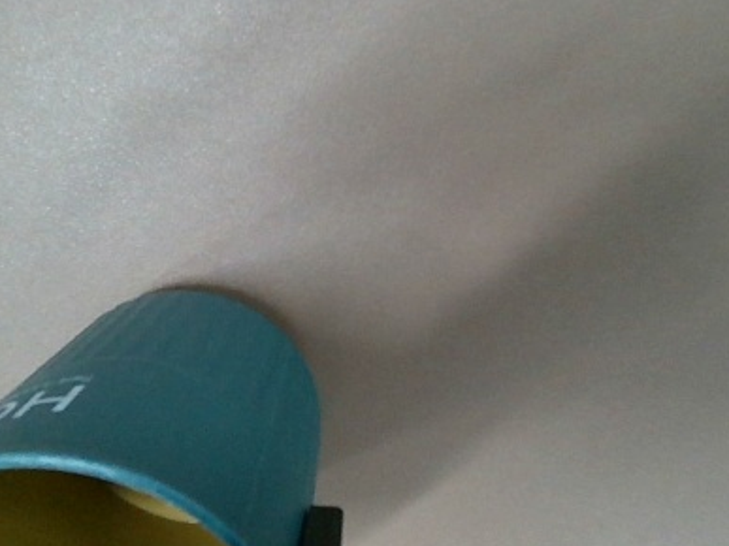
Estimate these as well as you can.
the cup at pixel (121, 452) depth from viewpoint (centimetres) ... 12
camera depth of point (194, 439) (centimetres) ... 13
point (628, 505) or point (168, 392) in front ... point (168, 392)
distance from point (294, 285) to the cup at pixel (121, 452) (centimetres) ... 9
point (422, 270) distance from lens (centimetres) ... 20
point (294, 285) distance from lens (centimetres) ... 20
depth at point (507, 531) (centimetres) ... 22
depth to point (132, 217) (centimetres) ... 20
